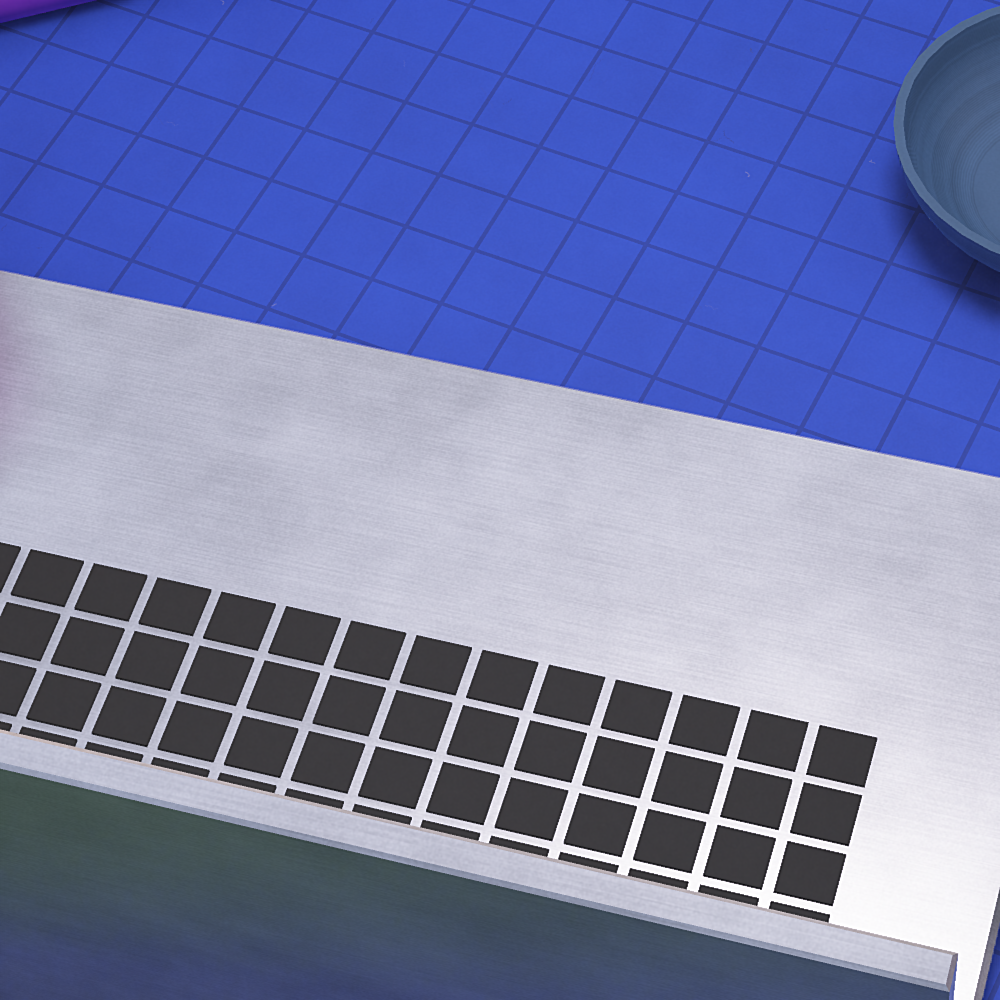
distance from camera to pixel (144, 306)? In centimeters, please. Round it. 105 cm
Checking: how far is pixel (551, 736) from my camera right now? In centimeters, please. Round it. 96 cm
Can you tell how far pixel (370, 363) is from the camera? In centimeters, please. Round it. 104 cm
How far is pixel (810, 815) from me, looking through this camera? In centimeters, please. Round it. 94 cm
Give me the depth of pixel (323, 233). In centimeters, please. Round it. 108 cm
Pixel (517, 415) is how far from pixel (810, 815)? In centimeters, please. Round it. 16 cm
